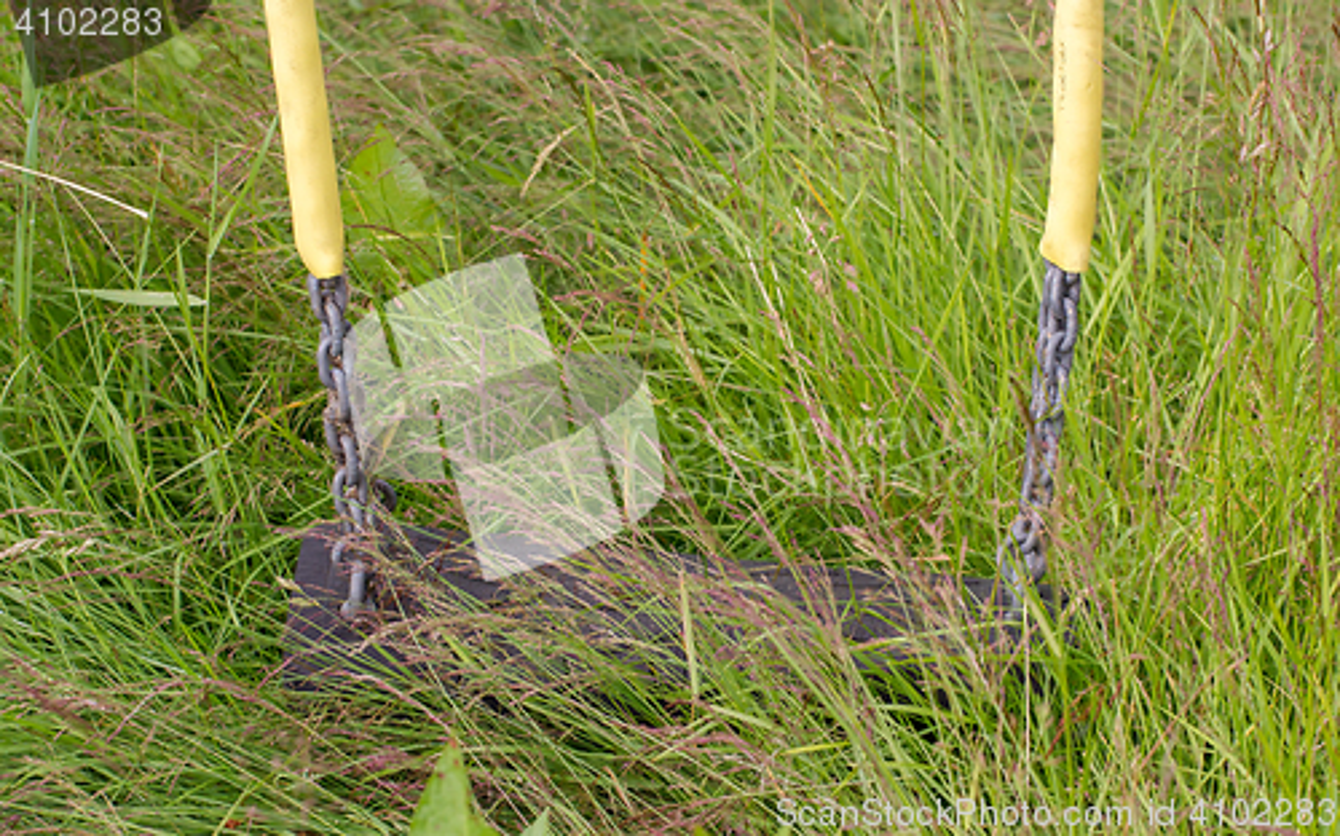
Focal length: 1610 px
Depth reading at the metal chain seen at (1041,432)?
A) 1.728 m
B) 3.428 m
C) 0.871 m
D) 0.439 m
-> C) 0.871 m
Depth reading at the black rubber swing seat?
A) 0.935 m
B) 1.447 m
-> A) 0.935 m
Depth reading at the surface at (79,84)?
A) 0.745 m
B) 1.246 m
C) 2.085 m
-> B) 1.246 m
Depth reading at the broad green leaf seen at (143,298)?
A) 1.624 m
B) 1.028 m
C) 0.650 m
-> B) 1.028 m
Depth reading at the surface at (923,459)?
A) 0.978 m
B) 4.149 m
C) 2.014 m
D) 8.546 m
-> A) 0.978 m
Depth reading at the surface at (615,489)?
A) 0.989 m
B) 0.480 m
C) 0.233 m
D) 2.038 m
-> A) 0.989 m
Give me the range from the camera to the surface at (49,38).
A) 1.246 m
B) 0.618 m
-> A) 1.246 m
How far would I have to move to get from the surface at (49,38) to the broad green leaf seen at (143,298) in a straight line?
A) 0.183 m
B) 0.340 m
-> B) 0.340 m
